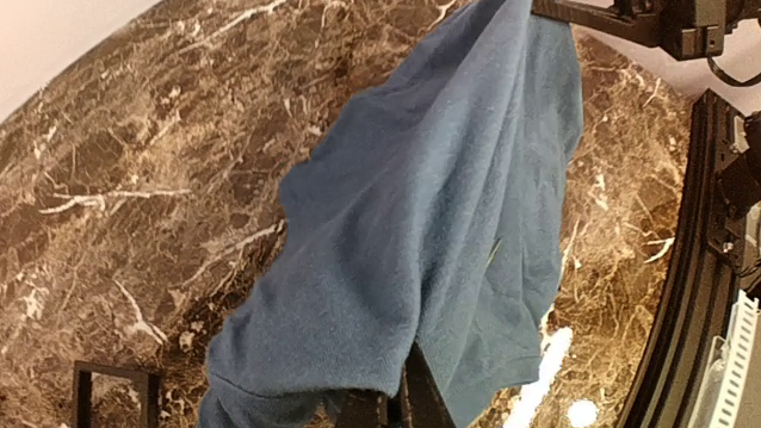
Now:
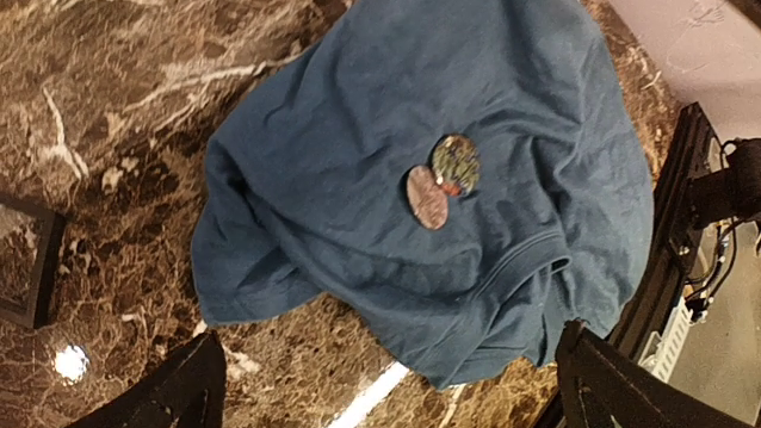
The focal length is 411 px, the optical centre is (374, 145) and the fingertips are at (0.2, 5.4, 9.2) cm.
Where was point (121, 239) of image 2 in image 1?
[204, 383]
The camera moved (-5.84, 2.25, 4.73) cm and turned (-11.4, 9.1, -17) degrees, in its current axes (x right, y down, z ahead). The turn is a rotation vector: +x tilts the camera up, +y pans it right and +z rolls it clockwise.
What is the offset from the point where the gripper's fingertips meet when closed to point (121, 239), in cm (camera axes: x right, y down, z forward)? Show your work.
Match in image 1: (204, 383)
Lens distortion: too large to triangulate
Depth by eye ≈ 20.4 cm
Right of the camera ≈ -14.8 cm
Down from the camera ≈ 5.4 cm
From the fingertips = (right, down, depth) - fingertips = (-14.8, 5.4, 20.4) - (0.2, 5.4, 9.2) = (-15.0, 0.0, 11.2) cm
Between the fingers? no
